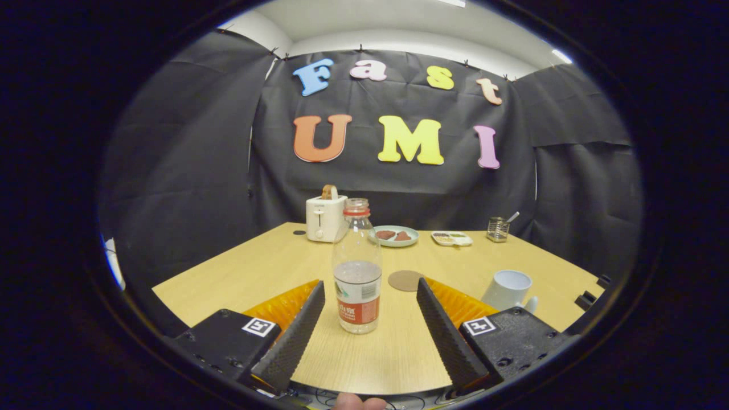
**Question:** In this picture, how far from the camera is the spot at <254, 243>? Tell me briefly.
**Answer:** Around 54.3 cm.

**Question:** Work out how much farther the plate @ <396, 235> lies from the camera than the table @ <240, 273> does. Tell me briefly.
**Answer:** That's about 39.9 cm.

**Question:** depth of the spot at <508, 121>
Tell me briefly.
**Answer:** It's roughly 78.9 cm from the lens.

**Question:** which of the white cup @ <508, 289> and the round coaster @ <405, 280> does the camera see from farther away
Tell me briefly.
**Answer:** The round coaster, by depth.

**Question:** Hey, which is nearer the camera, the toaster @ <326, 218> or the spot at <475, 113>? Tell me briefly.
**Answer:** The toaster @ <326, 218> is in front.

**Question:** Give the 3D distance separating the table @ <240, 273> and the round coaster @ <405, 280>. Tell me briefly.
**Answer:** They're about 39.6 cm apart.

